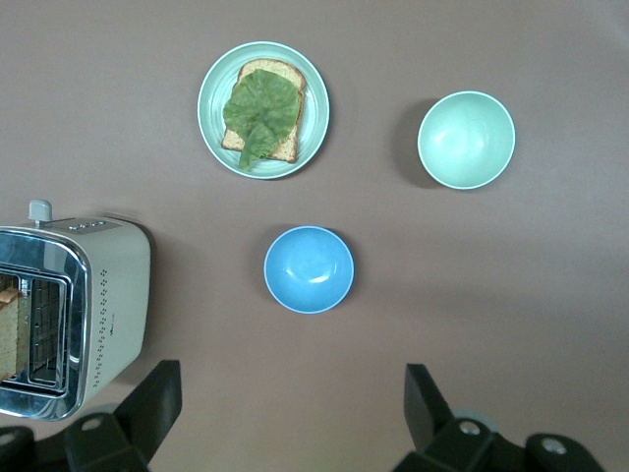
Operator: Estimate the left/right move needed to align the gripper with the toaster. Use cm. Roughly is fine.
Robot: 29 left
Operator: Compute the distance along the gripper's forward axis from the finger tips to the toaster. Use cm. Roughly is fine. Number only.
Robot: 29
